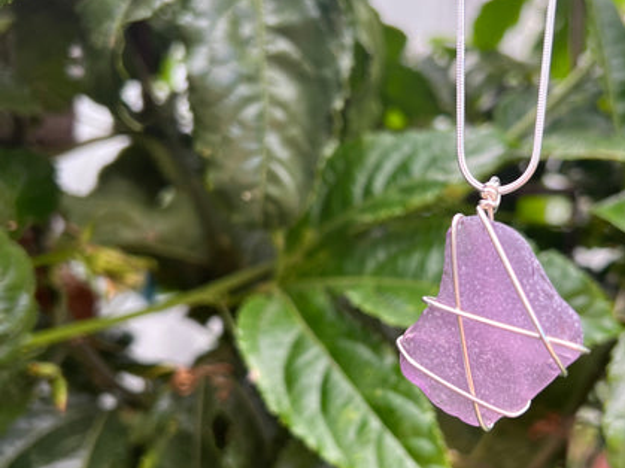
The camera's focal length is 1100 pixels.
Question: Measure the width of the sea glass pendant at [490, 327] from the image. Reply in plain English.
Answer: 2.5 centimeters wide.

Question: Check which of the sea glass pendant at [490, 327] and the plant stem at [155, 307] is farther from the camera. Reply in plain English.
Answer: It would be the plant stem.

